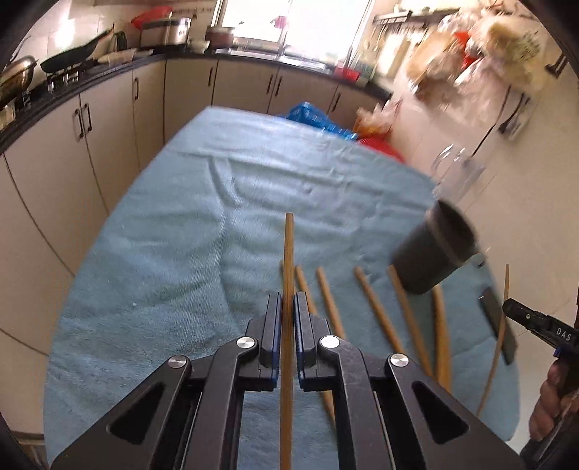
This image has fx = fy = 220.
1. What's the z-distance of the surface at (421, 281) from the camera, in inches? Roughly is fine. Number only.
9
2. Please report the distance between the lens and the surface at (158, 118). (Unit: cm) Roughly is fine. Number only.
113
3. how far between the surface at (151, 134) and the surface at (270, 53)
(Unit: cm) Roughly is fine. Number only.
104
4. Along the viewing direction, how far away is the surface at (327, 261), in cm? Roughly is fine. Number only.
24
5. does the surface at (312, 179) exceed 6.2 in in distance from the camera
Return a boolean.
true
